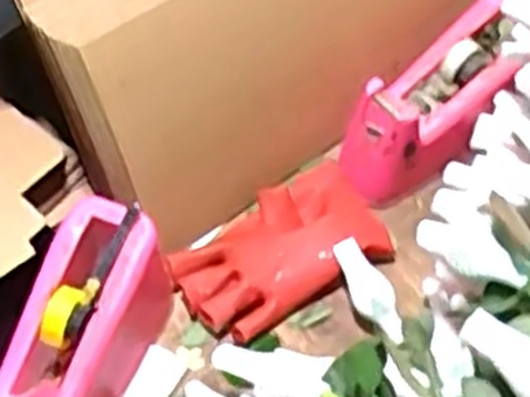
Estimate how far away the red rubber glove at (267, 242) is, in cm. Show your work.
Edges: (185, 306), (367, 203)
Physical size ≈ 16.0 cm
Apparent size = √((367 − 185)² + (306 − 203)²) = 209 px
Focal length ≈ 940 px
Distance from the camera = focal length × physical size / apparent size = 940 × 16.0 / 209 = 72.0 cm
